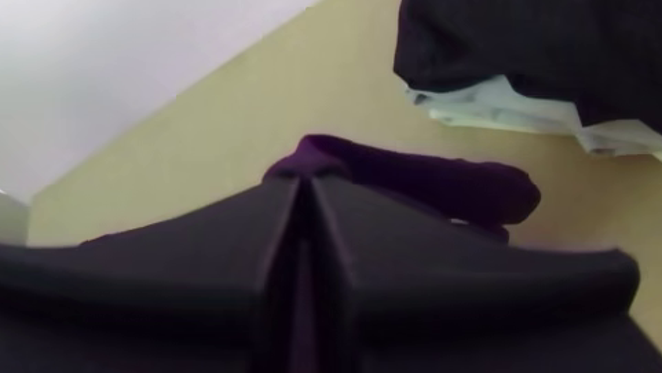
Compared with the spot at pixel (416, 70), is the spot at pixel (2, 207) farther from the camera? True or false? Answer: True
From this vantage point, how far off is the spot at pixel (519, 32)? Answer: 0.241 meters
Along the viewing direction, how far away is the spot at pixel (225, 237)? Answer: 0.060 meters
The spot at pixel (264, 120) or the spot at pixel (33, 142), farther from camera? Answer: The spot at pixel (33, 142)
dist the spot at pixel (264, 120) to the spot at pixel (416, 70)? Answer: 0.229 meters
